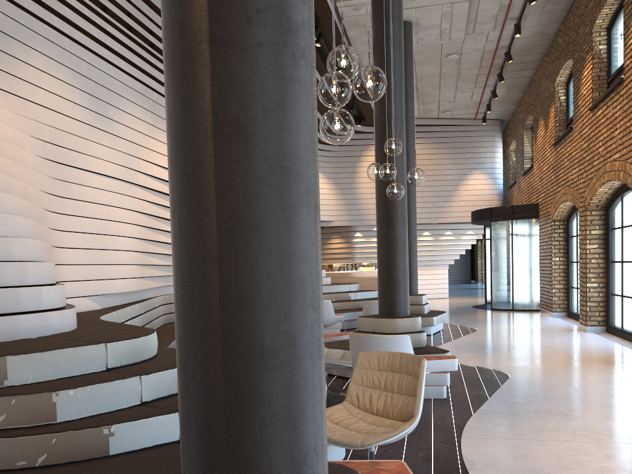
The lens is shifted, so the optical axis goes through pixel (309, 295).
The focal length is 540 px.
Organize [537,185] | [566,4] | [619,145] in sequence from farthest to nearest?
[537,185], [566,4], [619,145]

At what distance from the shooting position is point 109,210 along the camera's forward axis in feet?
21.9

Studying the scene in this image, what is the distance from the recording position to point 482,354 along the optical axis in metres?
7.80

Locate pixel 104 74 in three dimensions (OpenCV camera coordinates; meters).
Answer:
(-2.50, -2.69, 6.63)

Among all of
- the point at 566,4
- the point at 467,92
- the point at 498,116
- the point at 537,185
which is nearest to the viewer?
the point at 566,4

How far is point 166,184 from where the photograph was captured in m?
8.28

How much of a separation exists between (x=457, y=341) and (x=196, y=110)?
27.9ft

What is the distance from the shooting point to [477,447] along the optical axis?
391cm

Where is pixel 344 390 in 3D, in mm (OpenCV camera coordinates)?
(374, 1008, 5807)

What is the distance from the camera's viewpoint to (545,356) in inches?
295

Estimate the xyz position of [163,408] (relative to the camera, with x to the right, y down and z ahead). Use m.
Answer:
(-0.84, 0.65, 3.14)

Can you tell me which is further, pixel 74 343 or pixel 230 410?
pixel 74 343

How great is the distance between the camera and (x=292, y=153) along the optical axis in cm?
124

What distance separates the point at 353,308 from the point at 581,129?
5.57 meters

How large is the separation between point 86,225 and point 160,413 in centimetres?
391

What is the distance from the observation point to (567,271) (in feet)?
40.7

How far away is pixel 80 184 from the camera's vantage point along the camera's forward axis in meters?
6.19

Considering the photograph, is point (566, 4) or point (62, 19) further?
point (566, 4)

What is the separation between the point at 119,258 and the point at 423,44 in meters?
8.35

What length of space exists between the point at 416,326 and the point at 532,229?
9089mm

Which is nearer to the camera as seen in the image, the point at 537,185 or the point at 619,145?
the point at 619,145

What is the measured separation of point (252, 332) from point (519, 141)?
1739 centimetres

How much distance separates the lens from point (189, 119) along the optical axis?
1.22 meters
